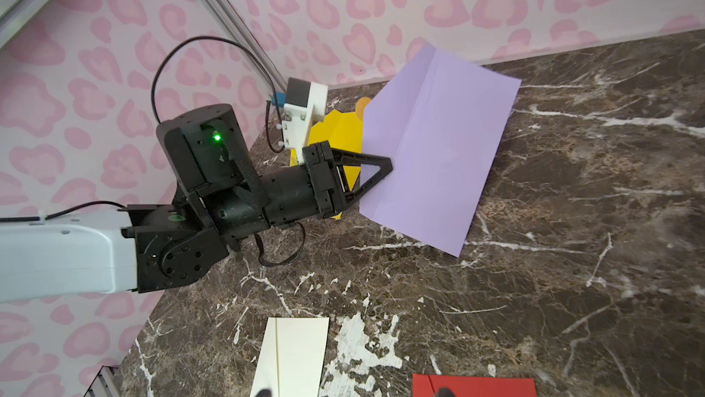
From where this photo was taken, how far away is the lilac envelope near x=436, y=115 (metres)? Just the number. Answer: 0.357
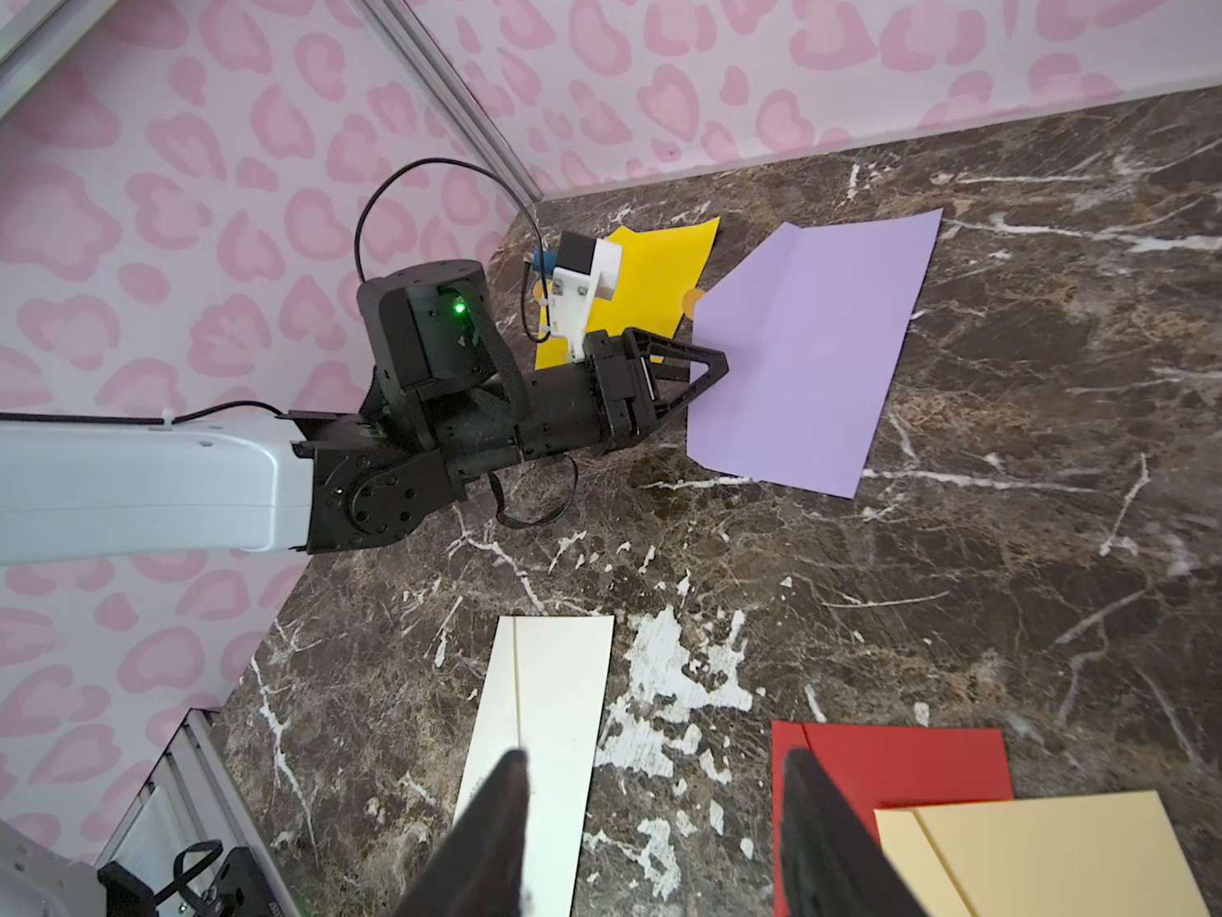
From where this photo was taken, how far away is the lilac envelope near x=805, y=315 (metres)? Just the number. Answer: 0.426
